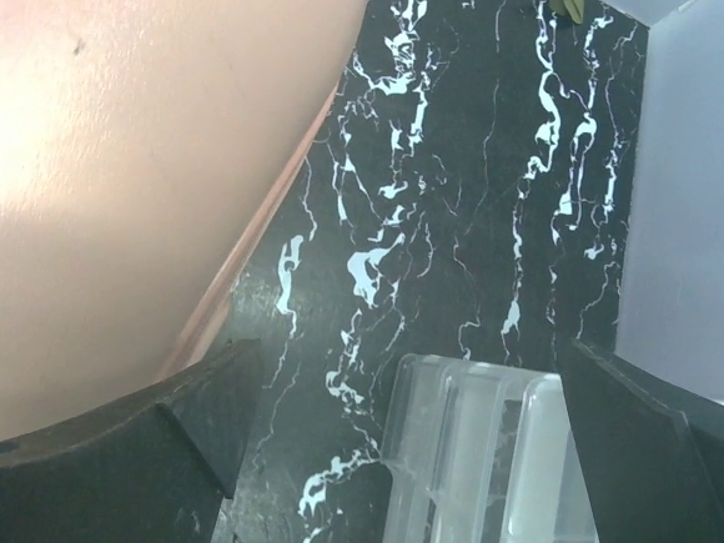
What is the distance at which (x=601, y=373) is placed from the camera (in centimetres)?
11.3

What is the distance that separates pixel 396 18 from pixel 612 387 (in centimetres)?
36.3

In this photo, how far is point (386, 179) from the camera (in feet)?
1.275

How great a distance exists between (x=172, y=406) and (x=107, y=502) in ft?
0.073

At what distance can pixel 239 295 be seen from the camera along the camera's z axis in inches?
13.78

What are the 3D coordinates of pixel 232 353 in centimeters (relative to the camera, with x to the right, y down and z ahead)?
(-3.0, 2.0, 13.2)

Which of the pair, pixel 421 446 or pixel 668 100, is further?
pixel 668 100

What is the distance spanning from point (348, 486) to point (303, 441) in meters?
0.045

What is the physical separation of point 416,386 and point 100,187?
274 millimetres

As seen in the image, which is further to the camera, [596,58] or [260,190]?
[596,58]

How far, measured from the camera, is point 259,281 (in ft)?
1.162

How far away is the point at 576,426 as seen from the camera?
0.131 meters

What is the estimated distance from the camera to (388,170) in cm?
39.0

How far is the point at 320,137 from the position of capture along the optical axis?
1.230 ft

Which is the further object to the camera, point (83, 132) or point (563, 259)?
point (563, 259)

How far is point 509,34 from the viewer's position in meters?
0.434

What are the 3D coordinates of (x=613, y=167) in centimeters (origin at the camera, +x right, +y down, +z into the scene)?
(22.4, -9.2, 46.2)

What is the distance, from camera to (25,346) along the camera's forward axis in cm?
11.2

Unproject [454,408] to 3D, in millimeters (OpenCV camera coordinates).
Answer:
(54, 79, 307)

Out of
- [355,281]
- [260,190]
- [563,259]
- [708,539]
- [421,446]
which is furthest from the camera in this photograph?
[563,259]

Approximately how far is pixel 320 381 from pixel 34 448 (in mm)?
288

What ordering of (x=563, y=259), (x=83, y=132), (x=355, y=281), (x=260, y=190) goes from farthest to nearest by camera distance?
(x=563, y=259) → (x=355, y=281) → (x=260, y=190) → (x=83, y=132)

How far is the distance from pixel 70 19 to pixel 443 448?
26.9 cm
